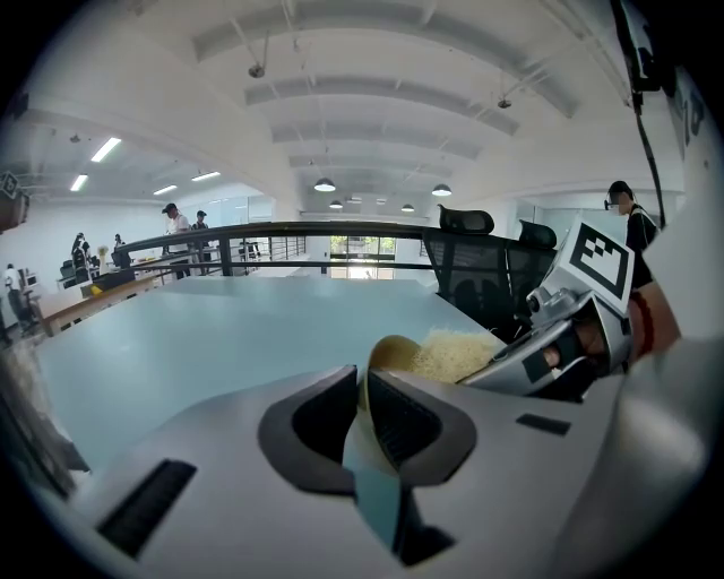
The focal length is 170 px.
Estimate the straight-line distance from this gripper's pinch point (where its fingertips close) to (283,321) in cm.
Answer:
31.9

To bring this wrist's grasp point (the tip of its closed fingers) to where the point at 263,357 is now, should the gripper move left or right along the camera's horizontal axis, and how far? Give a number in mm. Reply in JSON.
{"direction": "left", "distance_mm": 169}

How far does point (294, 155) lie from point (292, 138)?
2.285 ft

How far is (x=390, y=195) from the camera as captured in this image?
5.687 m

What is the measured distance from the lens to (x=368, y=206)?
19.923 feet

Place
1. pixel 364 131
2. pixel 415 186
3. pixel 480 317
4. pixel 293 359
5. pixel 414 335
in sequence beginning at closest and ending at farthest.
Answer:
1. pixel 293 359
2. pixel 414 335
3. pixel 480 317
4. pixel 364 131
5. pixel 415 186

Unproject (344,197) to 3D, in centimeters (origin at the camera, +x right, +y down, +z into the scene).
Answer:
(-64.4, -337.3, 607.2)

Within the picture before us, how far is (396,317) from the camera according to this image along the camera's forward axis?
0.412m

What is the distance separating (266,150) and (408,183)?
14.538 ft

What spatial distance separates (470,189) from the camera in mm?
4540

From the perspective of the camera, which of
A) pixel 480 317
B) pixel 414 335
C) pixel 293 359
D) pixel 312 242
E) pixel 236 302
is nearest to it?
pixel 293 359

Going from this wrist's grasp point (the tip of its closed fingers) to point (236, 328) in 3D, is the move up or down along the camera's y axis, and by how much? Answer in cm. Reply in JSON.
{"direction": "down", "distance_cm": 4.0}

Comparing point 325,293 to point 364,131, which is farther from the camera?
point 364,131

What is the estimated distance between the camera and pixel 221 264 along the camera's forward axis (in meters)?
0.886

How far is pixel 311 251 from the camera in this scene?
7119mm

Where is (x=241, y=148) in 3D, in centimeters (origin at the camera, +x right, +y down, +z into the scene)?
(-237.8, -272.8, 242.3)

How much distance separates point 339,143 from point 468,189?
4.165 metres

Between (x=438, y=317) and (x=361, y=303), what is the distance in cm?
21.4

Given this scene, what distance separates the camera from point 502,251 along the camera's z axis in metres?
0.801

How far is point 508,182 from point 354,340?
5970 millimetres

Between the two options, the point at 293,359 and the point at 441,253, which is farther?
the point at 441,253

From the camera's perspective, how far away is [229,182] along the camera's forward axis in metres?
3.632

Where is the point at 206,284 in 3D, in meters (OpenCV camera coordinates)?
(-0.673, -0.006, 0.594)

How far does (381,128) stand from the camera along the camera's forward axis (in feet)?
10.286

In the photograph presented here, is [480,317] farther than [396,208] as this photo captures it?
No

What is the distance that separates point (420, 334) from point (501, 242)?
913 mm

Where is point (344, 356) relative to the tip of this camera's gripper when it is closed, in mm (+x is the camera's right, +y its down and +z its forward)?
(-36, 63, 157)
